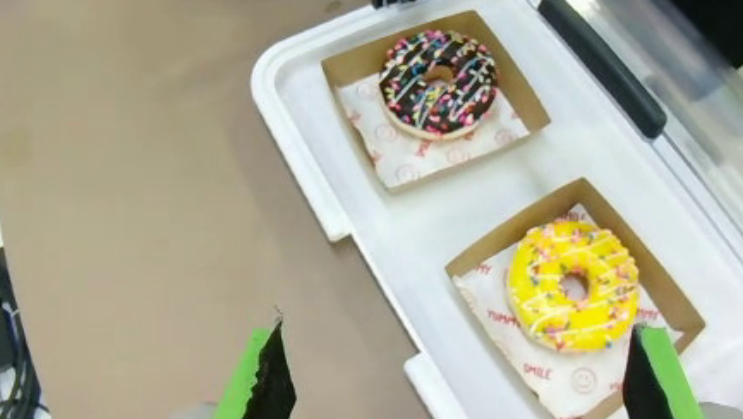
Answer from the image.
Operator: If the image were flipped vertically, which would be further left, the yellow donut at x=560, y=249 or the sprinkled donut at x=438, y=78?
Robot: The sprinkled donut
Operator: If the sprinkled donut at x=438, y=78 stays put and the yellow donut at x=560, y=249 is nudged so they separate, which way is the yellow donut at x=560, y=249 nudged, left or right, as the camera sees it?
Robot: Right
